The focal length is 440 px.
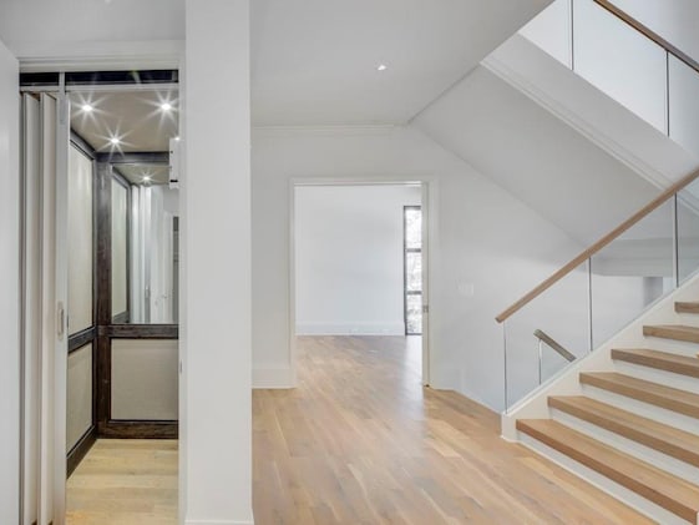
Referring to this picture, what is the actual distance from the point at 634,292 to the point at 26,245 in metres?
4.19

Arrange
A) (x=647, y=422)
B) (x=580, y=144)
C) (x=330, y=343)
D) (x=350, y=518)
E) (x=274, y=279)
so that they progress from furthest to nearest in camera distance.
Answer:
1. (x=330, y=343)
2. (x=274, y=279)
3. (x=580, y=144)
4. (x=647, y=422)
5. (x=350, y=518)

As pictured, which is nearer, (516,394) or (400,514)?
(400,514)

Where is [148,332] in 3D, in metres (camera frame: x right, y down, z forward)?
(-1.47, 0.51, 3.15)

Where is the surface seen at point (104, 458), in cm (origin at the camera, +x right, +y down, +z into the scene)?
(-162, 129, 282)

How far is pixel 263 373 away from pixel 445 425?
199 cm

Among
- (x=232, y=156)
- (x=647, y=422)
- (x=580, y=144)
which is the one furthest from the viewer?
(x=580, y=144)

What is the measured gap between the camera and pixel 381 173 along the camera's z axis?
475cm

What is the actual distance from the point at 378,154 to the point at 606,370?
2.92 metres

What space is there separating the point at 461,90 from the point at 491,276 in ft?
6.58

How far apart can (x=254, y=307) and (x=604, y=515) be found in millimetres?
3397

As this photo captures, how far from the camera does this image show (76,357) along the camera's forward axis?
278 centimetres

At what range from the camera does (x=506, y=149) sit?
13.7 ft

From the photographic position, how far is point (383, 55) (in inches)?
124

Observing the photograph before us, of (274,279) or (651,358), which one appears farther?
(274,279)

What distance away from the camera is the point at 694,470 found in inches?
95.9

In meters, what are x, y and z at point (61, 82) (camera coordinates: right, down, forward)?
(-1.37, -0.85, 2.04)

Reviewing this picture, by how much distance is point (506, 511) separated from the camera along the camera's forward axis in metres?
2.32

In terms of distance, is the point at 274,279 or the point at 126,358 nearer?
the point at 126,358

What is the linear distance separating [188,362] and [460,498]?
1690mm

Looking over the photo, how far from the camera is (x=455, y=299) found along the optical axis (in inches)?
189

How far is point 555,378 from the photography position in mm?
3504

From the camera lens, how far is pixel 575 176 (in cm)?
402
